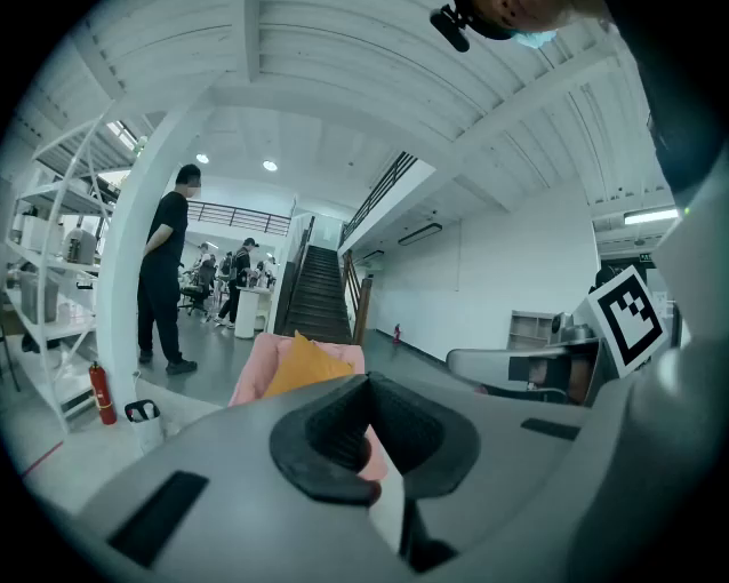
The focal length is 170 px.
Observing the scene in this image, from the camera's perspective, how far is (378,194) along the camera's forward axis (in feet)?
11.822

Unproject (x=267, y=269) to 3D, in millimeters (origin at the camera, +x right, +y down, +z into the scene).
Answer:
(-2548, -586, 4206)

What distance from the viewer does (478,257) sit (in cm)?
235.6

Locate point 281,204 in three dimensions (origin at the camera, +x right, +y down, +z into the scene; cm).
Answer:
(-319.6, -336.9, 588.1)

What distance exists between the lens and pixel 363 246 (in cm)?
508.0

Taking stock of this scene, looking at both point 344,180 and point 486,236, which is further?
point 344,180

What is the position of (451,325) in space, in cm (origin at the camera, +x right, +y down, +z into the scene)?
(145.2, 56.4, 266.8)

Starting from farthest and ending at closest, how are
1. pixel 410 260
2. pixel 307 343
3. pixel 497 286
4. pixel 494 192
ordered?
pixel 410 260
pixel 497 286
pixel 494 192
pixel 307 343

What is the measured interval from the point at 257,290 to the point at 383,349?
98.17 inches

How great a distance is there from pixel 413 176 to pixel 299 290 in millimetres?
3166

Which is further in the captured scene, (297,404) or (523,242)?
(523,242)

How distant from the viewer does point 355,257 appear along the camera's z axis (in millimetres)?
5545

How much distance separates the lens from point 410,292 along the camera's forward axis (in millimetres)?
3892

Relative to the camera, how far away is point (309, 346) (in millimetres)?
835

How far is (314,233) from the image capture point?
6.472 meters

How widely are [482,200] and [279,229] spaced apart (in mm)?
6324

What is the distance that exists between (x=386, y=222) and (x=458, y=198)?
50.19 inches

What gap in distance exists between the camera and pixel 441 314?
2922 mm

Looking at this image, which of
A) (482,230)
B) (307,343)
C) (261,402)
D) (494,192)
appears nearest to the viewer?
(261,402)

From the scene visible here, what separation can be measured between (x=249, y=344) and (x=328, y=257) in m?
4.259

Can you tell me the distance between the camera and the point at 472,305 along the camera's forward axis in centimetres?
235.7

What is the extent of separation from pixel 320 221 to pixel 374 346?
5.407m

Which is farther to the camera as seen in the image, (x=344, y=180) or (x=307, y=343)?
(x=344, y=180)
